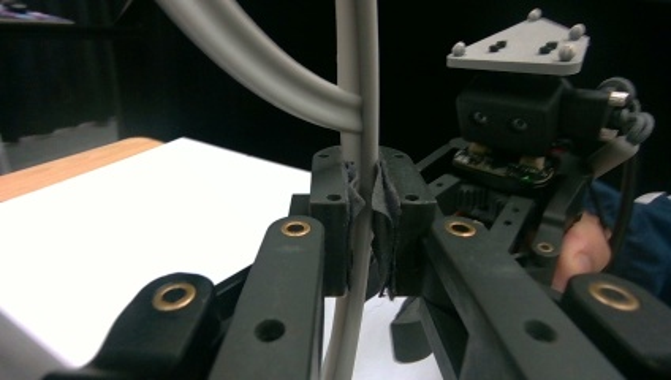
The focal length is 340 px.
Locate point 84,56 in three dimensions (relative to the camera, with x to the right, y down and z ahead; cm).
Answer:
(-143.4, -76.6, 194.6)

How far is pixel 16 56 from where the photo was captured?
5.459 ft

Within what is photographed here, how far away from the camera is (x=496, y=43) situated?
0.595 feet

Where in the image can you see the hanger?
[358, 143]

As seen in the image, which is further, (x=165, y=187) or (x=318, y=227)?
(x=165, y=187)

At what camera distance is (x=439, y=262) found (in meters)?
0.075

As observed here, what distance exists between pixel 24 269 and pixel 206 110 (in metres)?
0.902

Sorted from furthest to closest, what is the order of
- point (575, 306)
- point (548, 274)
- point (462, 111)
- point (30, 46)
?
point (30, 46) > point (462, 111) > point (548, 274) > point (575, 306)

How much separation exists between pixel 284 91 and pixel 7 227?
375 mm

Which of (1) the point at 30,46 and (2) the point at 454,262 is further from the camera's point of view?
(1) the point at 30,46

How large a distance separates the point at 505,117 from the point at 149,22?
4.148 ft

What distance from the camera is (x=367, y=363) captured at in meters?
0.242

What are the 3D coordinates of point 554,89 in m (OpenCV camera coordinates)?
(0.107, -0.049, 0.166)

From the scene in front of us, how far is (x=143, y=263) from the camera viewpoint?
297 mm

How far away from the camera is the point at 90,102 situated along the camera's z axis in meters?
2.067

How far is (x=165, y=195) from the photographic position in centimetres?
40.0

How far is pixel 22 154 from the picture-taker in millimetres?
1750

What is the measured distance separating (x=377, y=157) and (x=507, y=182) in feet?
0.341
